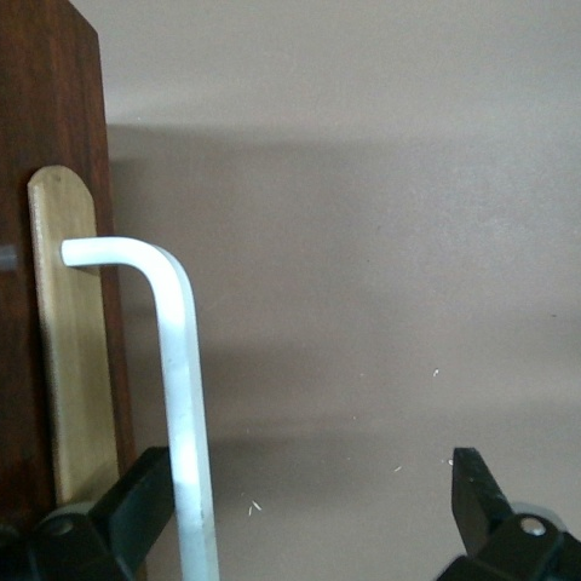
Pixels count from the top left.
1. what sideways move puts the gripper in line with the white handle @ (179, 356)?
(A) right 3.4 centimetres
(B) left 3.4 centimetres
B
